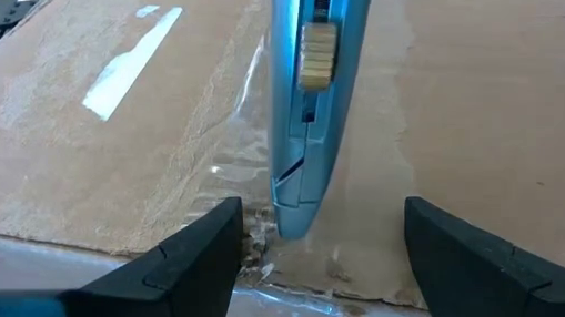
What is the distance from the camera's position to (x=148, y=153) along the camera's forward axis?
14.3 cm

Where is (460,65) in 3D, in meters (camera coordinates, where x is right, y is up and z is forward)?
(0.083, 0.043, 0.165)

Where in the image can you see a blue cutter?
(304, 83)

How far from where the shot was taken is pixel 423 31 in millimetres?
185

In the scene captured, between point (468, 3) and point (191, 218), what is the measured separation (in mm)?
194

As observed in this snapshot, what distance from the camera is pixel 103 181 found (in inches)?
5.32

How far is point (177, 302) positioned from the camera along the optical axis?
0.195 feet

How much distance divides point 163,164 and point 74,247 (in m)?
0.040

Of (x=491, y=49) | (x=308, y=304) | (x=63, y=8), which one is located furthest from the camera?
(x=63, y=8)

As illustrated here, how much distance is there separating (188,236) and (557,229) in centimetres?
10.9

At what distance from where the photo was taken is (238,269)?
0.099m

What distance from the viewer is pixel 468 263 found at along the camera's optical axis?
7.3cm

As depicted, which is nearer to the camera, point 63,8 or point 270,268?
point 270,268

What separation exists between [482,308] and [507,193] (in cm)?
6.3

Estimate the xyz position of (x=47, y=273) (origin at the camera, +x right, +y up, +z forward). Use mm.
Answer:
(-83, -40, 128)

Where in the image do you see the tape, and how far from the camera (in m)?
(254,191), 0.125 m

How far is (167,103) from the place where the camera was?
0.539ft

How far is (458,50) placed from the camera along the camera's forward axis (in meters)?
0.173

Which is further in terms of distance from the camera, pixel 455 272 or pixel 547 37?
pixel 547 37
